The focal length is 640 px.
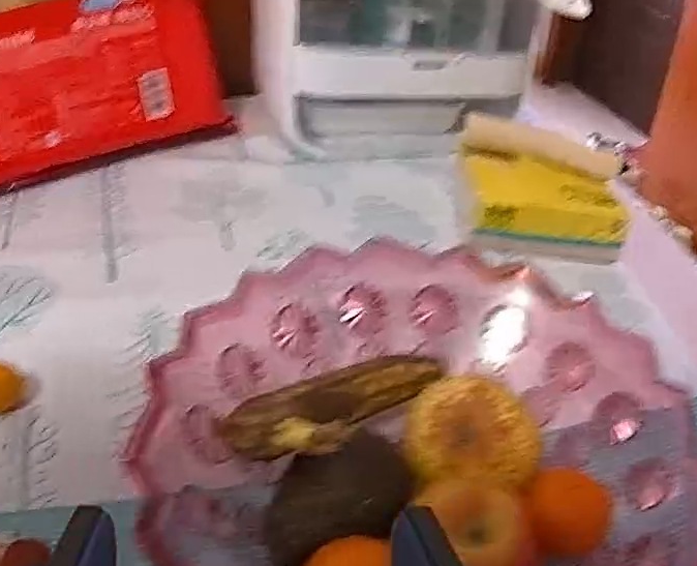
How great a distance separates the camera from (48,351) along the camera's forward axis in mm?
364

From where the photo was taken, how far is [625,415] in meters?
0.312

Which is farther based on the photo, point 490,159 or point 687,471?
point 490,159

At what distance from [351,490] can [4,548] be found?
0.174 m

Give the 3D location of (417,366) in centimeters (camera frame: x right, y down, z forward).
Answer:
(3.6, 4.2, 32.1)

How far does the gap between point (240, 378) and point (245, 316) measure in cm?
3.3

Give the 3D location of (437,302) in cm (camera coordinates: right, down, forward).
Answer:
(5.2, 1.1, 36.6)

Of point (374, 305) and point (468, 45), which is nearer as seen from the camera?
point (374, 305)

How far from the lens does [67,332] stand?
0.379 metres

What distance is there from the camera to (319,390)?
29.6 centimetres

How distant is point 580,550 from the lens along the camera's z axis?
0.252 metres

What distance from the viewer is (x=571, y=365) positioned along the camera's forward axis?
0.341 meters

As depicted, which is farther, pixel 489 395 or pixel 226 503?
pixel 489 395

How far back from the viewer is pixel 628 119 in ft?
9.358

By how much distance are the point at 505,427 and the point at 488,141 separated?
0.897 ft

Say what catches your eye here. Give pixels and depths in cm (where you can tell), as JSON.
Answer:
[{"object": "overripe banana", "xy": [334, 404], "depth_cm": 29.5}, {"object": "pink glass fruit bowl", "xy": [355, 290]}]

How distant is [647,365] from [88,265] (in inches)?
14.79

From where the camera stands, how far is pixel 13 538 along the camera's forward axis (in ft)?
0.859
